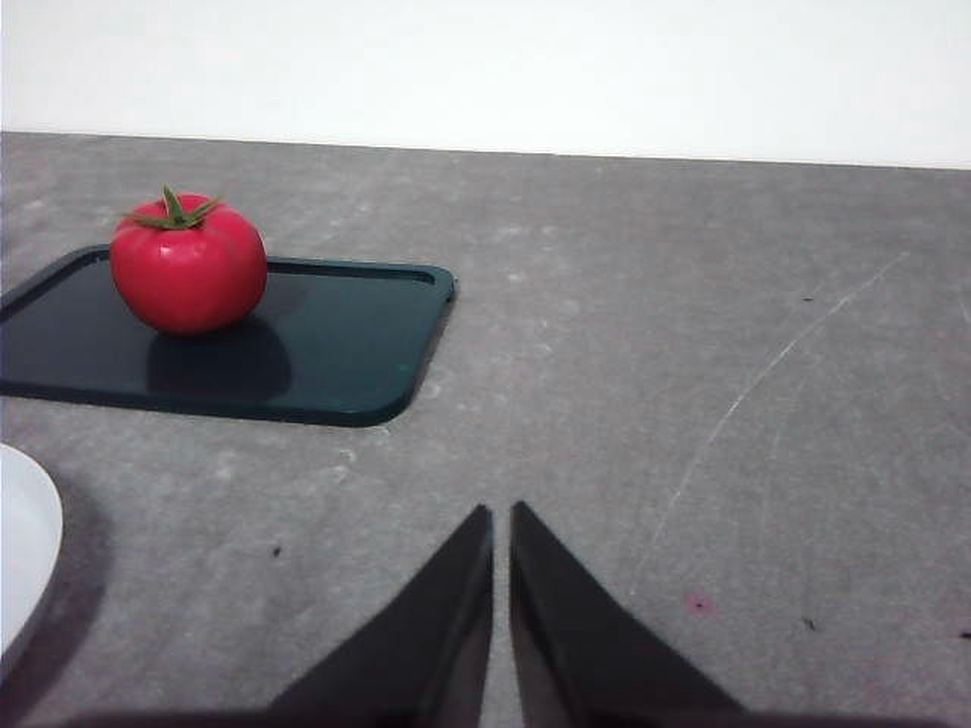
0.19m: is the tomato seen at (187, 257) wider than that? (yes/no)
no
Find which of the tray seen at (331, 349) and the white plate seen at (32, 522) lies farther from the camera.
the tray
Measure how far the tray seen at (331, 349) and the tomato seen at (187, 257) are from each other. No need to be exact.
0.09m
